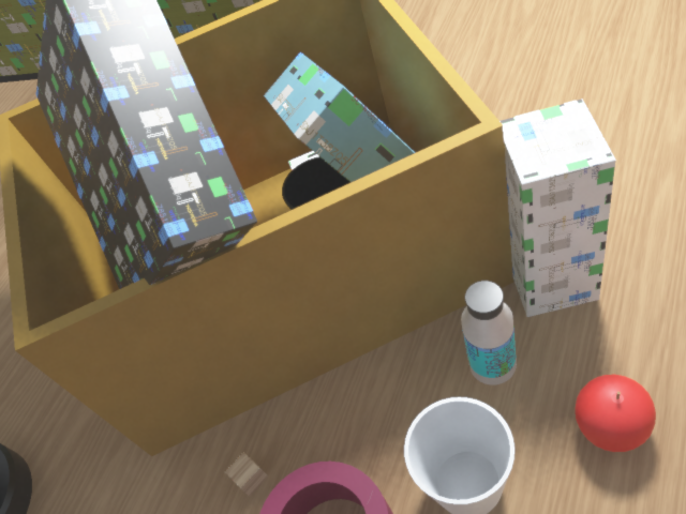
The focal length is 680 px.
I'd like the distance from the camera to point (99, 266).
Approx. 0.752 m.
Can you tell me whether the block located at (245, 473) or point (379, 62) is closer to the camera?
The block located at (245, 473).
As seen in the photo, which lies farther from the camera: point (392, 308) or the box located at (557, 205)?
Point (392, 308).
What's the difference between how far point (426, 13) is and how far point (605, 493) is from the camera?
Approx. 0.438 m.
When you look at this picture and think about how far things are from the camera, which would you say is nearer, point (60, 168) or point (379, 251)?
Point (379, 251).
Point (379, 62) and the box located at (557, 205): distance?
Approx. 0.320 m.
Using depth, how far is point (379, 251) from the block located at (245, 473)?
Approx. 0.235 m.
